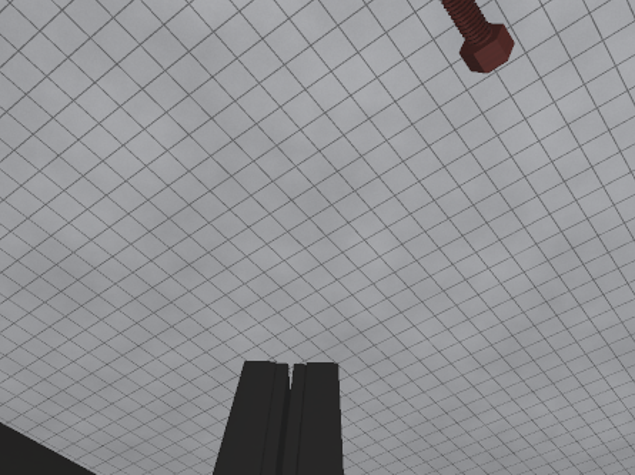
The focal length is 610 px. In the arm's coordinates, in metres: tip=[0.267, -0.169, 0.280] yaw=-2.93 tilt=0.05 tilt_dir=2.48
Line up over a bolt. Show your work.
Bolt: at (475, 29)
Going straight down, the gripper lands at: (317, 32)
Offset right in the picture: about 0.066 m
Offset up in the picture: about 0.007 m
Picture right, in the arm's axes = (cos(yaw), sin(yaw)) = (cos(-2.93), sin(-2.93)) = (-0.978, -0.210)
Picture up, in the arm's axes = (-sin(yaw), cos(yaw)) = (0.210, -0.978)
Move = offset right * picture right + offset up * picture up = 0.066 * (-0.978, -0.210) + 0.007 * (0.210, -0.978) = (-0.063, -0.021) m
Goal = tip + move = (0.267, -0.169) + (-0.063, -0.021) = (0.204, -0.190) m
Distance to move = sqrt((-0.063)^2 + (-0.021)^2) = 0.066 m
Already lined up (within 0.02 m)? 0.066 >= 0.02, so no
